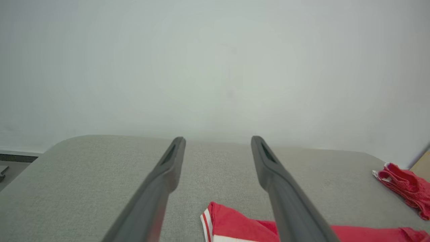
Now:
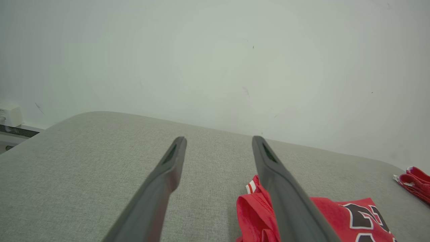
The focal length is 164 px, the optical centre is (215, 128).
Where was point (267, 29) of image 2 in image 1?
[248, 31]
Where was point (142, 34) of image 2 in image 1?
[115, 45]
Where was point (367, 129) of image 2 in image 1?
[347, 120]
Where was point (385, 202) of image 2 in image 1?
[366, 204]
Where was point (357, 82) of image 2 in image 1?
[337, 77]
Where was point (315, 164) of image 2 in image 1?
[303, 171]
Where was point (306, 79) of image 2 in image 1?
[289, 79]
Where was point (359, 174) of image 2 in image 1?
[342, 175]
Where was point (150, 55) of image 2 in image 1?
[127, 66]
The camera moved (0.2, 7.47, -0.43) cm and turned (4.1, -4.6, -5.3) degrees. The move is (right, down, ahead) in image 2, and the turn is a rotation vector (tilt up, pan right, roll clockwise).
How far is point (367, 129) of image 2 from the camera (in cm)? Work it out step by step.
Same point in image 1: (347, 120)
Lens distortion: too large to triangulate
Depth ≈ 75.4 cm
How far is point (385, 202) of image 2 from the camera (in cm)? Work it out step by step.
Same point in image 1: (366, 204)
Lens distortion: too large to triangulate
Depth ≈ 31.1 cm
